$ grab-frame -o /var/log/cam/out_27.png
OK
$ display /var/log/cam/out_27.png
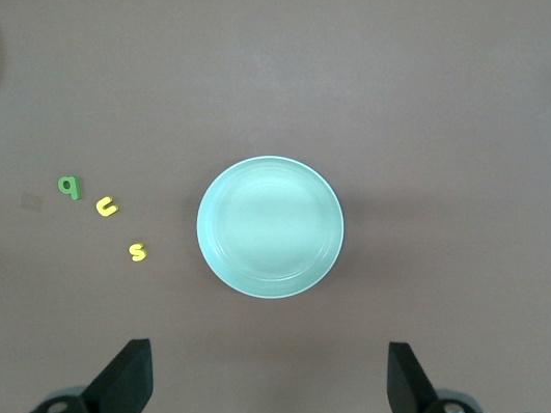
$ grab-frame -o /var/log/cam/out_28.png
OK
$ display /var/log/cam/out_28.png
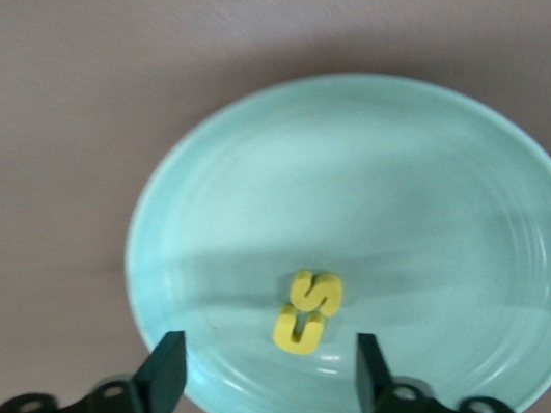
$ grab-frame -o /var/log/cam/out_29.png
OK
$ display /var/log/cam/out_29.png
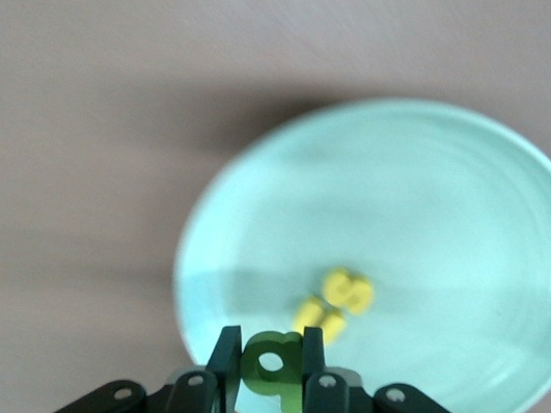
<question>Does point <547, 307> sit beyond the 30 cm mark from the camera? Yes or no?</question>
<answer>no</answer>
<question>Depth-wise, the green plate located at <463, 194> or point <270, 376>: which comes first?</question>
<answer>The closer one is point <270, 376>.</answer>
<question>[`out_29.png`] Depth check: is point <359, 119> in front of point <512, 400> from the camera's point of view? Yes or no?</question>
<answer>yes</answer>
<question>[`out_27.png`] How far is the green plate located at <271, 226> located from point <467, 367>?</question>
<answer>About 36.8 cm.</answer>
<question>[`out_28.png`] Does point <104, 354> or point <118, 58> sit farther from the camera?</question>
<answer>Point <104, 354> is the farther one.</answer>
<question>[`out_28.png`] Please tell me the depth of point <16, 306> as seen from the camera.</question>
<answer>Close to 23.9 cm.</answer>
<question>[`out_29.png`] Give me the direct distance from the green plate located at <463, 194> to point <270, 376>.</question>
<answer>Close to 12.3 cm.</answer>
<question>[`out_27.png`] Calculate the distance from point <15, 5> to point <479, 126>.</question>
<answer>Straight line: 63.3 cm.</answer>
